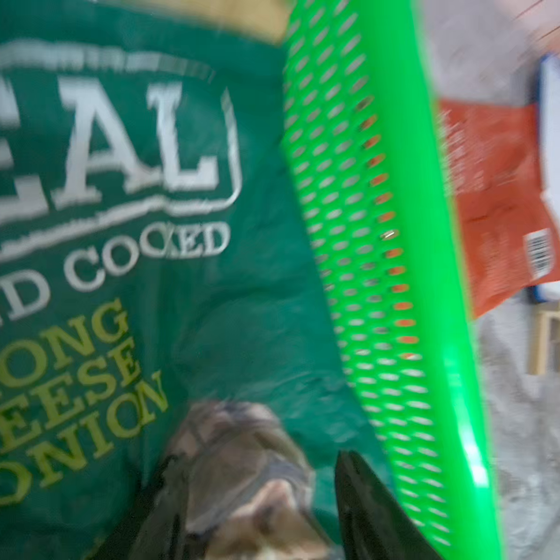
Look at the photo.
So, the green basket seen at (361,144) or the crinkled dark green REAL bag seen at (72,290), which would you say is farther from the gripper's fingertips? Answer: The green basket
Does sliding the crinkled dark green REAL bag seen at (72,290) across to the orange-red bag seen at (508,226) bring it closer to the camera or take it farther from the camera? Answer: Farther
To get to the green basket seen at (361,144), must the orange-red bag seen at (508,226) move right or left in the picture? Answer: Left
